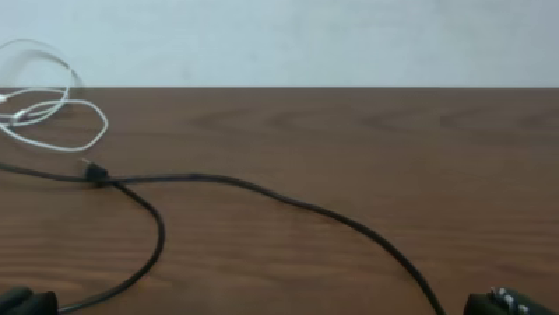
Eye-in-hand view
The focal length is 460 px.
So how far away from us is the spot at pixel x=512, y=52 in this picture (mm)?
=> 626 millimetres
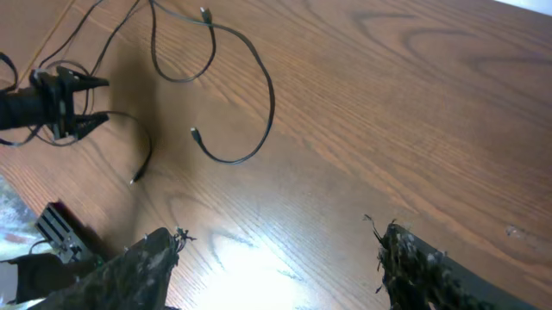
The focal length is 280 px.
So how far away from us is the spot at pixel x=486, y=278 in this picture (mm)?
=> 368 millimetres
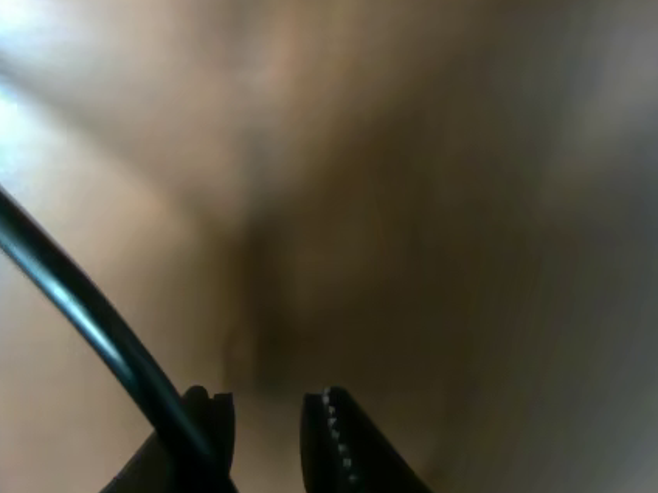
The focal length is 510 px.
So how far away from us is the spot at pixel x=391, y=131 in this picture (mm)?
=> 95 millimetres
